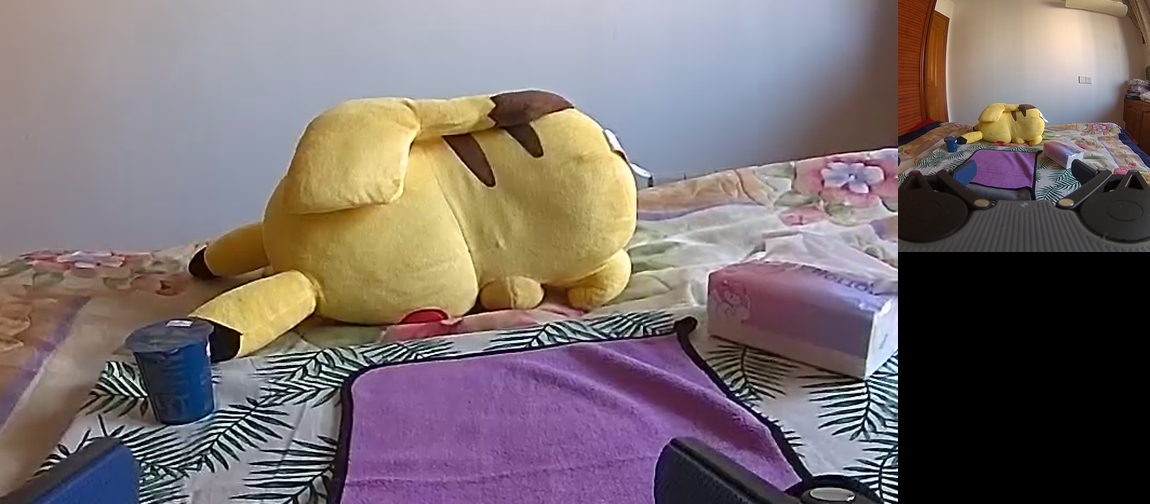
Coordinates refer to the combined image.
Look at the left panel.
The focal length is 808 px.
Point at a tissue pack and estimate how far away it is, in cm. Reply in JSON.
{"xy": [806, 316], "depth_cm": 55.8}
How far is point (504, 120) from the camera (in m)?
0.807
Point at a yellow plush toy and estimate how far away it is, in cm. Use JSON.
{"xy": [461, 214], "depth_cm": 78.8}
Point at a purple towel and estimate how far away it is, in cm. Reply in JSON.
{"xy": [536, 440], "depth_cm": 50.9}
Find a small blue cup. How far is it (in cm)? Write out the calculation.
Location: (174, 370)
Opposite edges: (166, 322), (174, 424)
Apparent span = √((174 - 166)² + (424 - 322)²) = 102 px
Physical span ≈ 7.8 cm
Distance = focal length · physical span / apparent span = 808 · 7.8 / 102 = 61.8 cm
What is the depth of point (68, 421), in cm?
61.7
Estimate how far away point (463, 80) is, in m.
1.756
